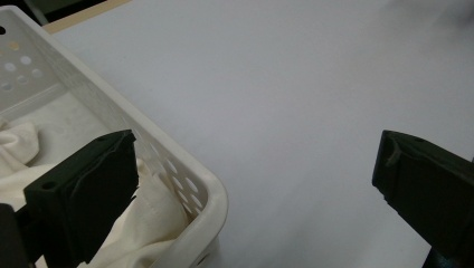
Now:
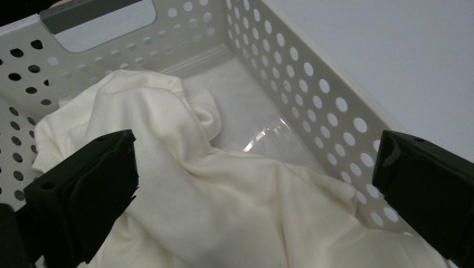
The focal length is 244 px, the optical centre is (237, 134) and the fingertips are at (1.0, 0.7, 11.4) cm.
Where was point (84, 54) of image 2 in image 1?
out of view
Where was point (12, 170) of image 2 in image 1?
out of view
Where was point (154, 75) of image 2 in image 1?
out of view
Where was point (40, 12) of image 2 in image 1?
out of view
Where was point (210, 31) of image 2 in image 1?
[36, 73]
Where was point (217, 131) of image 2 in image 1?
[33, 152]
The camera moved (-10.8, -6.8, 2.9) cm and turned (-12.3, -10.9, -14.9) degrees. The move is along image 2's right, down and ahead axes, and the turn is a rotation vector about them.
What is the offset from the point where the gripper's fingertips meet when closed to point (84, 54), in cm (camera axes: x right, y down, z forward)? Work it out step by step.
Match in image 1: out of view, so can't triangulate
Depth by eye ≈ 20.2 cm
Right of the camera ≈ -12.8 cm
Down from the camera ≈ -6.7 cm
Offset = (right, down, depth) − fingertips = (-12.8, -6.7, 20.2) − (1.0, 0.7, 11.4) = (-13.8, -7.4, 8.8) cm
Would the fingertips close on that exact spot? no
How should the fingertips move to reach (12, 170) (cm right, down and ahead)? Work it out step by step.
Match in image 1: out of view, so can't triangulate
Depth by eye ≈ 16.3 cm
Right of the camera ≈ -15.2 cm
Down from the camera ≈ 2.4 cm
Offset = (right, down, depth) − fingertips = (-15.2, 2.4, 16.3) − (1.0, 0.7, 11.4) = (-16.2, 1.7, 4.9) cm
Would the fingertips close on that exact spot? no
